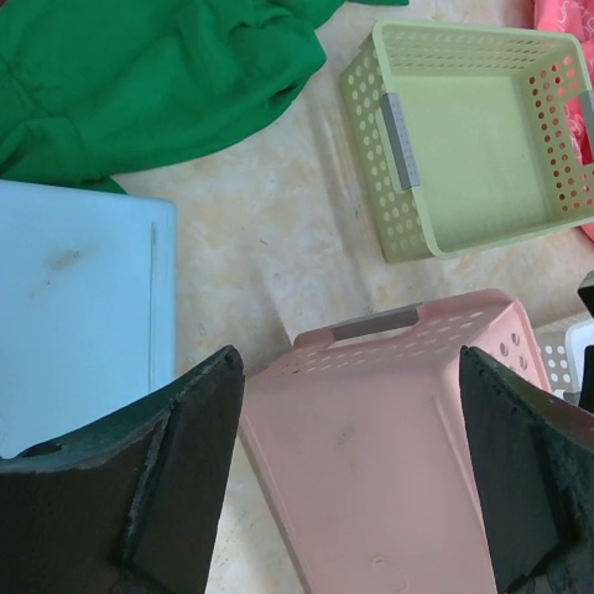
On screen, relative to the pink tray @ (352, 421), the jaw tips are higher.
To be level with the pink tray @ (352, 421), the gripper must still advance 4.1 centimeters.
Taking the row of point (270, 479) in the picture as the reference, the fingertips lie above it.
